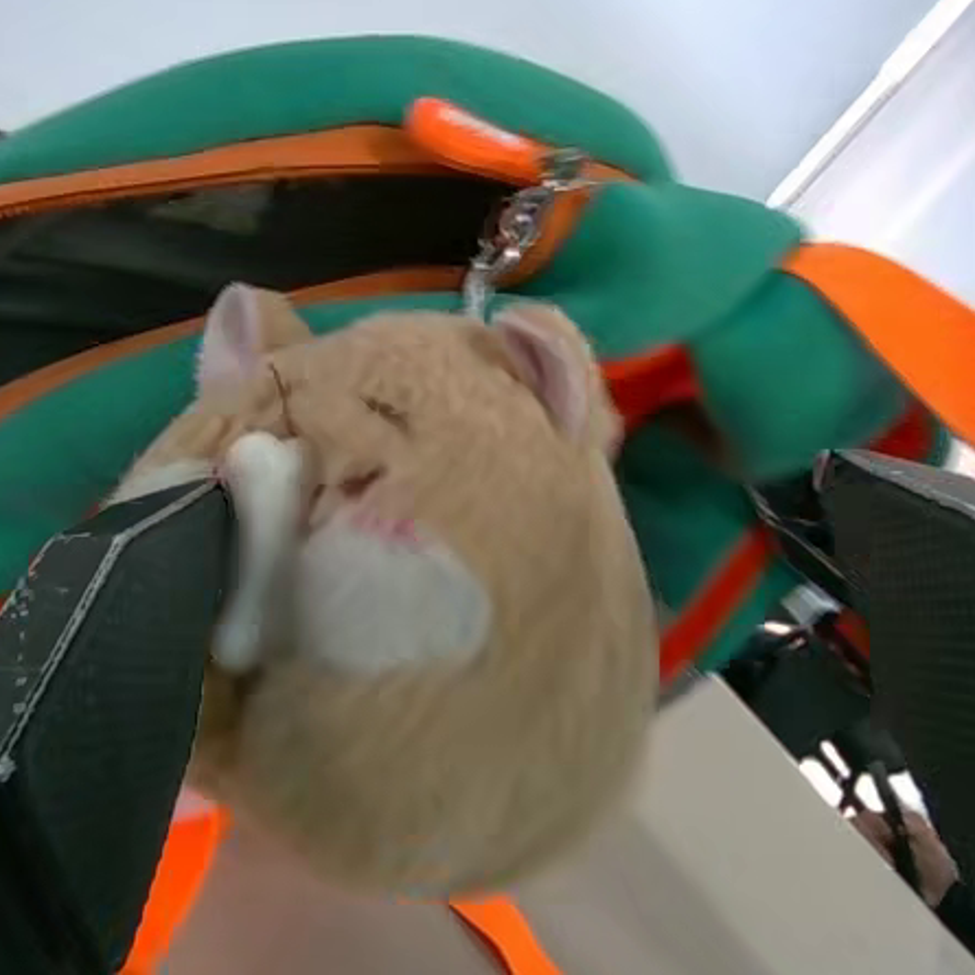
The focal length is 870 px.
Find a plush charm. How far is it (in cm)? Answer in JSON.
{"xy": [432, 678], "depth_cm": 9.5}
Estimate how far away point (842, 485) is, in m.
0.101
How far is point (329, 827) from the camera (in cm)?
9.6
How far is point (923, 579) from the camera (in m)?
0.081
